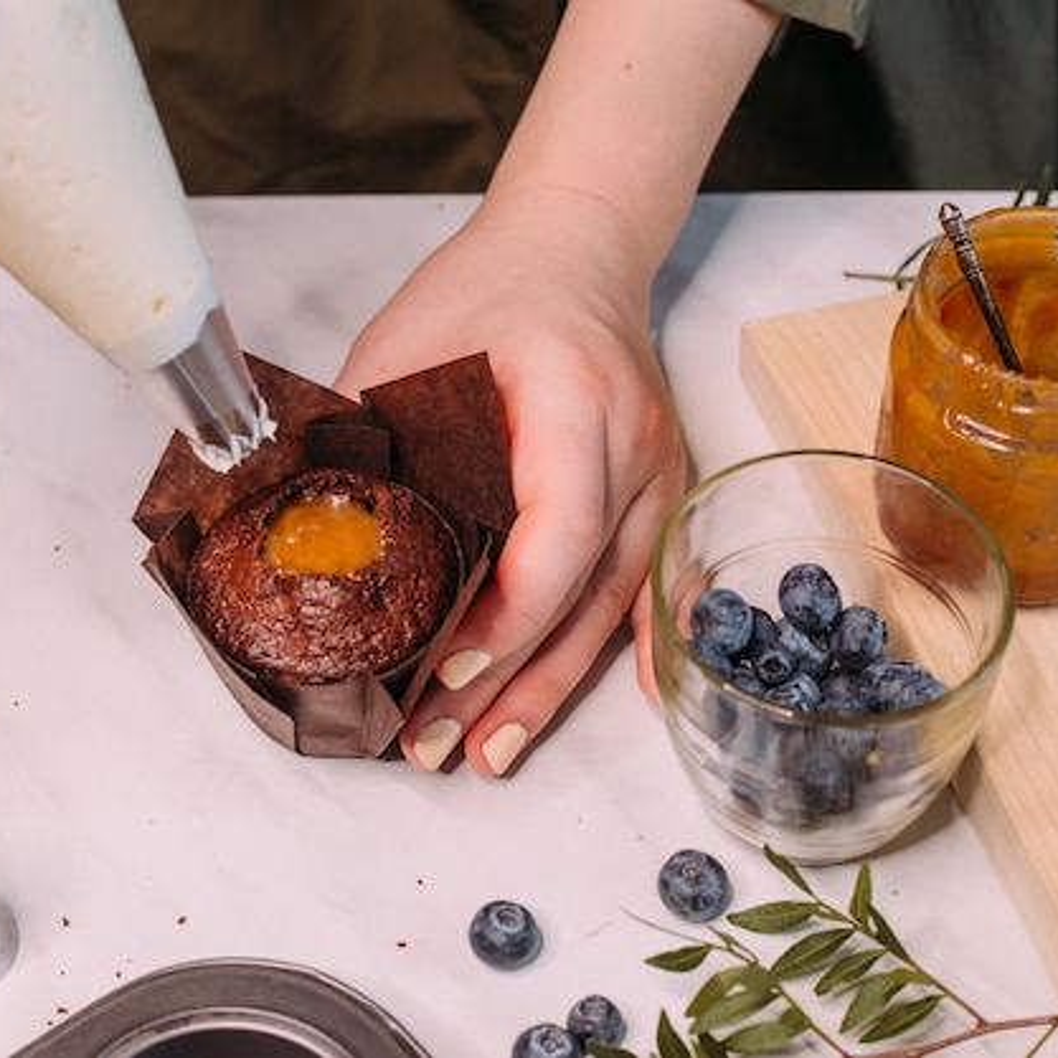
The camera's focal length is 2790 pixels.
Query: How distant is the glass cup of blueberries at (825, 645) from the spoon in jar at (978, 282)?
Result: I'd say 8.9 centimeters.
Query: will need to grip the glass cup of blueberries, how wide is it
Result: About 7.8 centimeters across.
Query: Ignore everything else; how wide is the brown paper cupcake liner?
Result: Probably around 8.1 centimeters.
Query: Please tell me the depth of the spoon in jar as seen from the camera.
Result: Around 62.8 centimeters.
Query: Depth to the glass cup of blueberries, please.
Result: It's 64.2 centimeters away.
